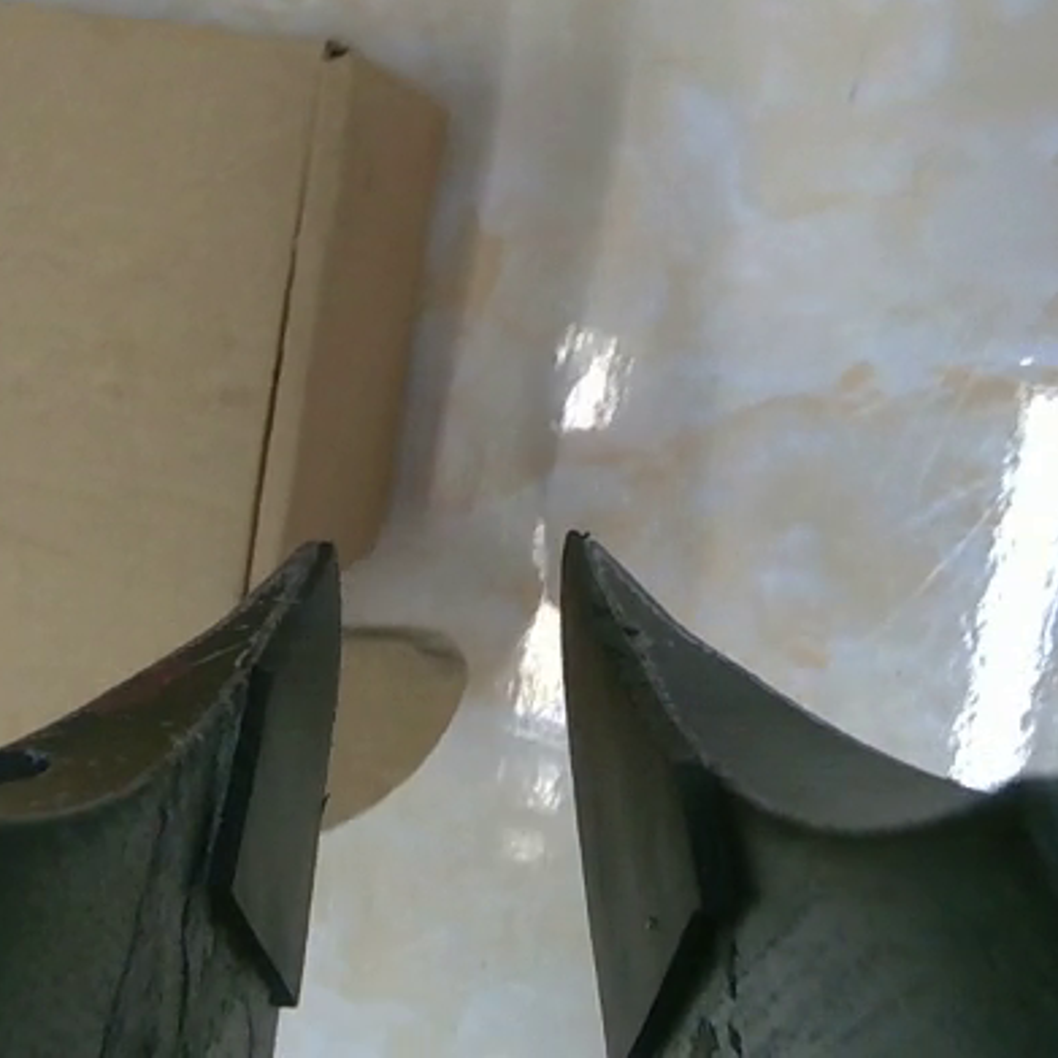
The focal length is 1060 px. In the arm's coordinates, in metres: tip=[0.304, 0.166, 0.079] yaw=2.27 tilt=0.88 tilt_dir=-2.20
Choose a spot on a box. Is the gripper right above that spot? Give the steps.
Box: at (12, 307)
Where the gripper would land: (549, 510)
Error right in the picture ≈ -0.084 m
Error up in the picture ≈ 0.037 m
Picture right, in the arm's axes = (cos(yaw), sin(yaw)) = (cos(2.27), sin(2.27)) = (-0.644, 0.765)
Picture up, in the arm's axes = (-sin(yaw), cos(yaw)) = (-0.765, -0.644)
Move = error right × picture right + error up × picture up = -0.084 × (-0.644, 0.765) + 0.037 × (-0.765, -0.644) = (0.026, -0.088) m
New position = tip + move = (0.304, 0.166) + (0.026, -0.088) = (0.330, 0.078) m
Distance to move = √(0.026² + (-0.088)²) = 0.092 m
Lined up (within 0.02 m)? 0.092 ≥ 0.02, so no
